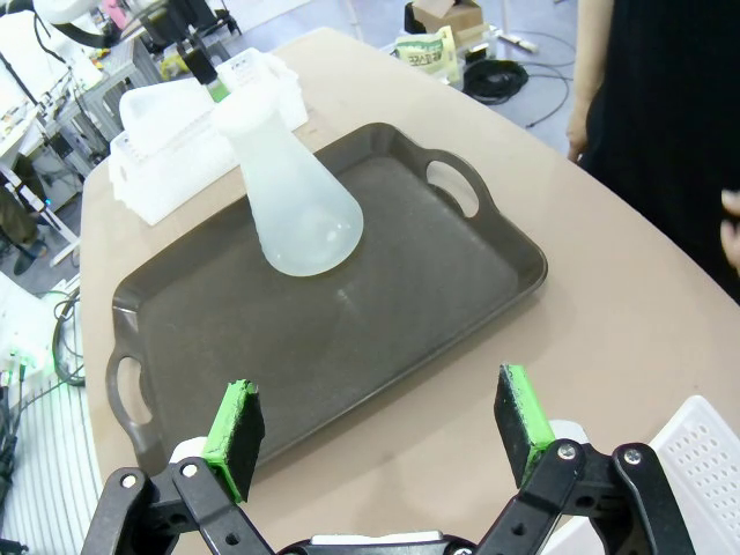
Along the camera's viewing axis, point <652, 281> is 31 cm out.
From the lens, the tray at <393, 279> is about 37 cm away.
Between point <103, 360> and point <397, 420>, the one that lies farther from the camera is point <103, 360>.
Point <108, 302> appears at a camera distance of 47 cm.
